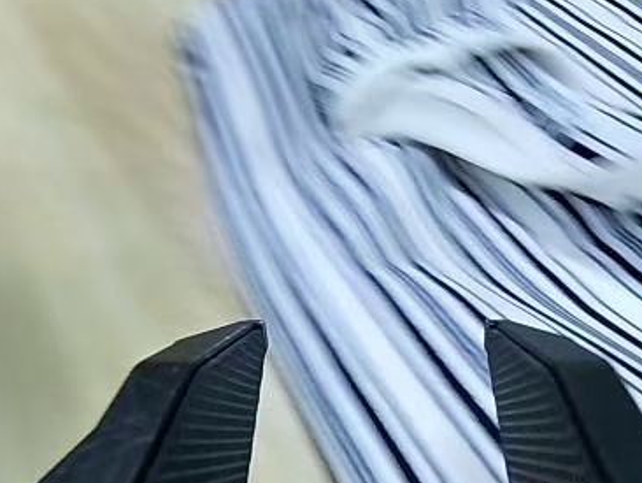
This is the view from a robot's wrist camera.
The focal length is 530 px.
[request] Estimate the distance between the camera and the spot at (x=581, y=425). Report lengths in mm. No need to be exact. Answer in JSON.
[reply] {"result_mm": 58}
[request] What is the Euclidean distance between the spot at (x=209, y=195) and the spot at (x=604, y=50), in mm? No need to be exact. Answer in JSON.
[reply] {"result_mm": 191}
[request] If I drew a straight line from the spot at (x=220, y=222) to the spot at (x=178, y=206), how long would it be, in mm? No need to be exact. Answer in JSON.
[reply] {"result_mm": 22}
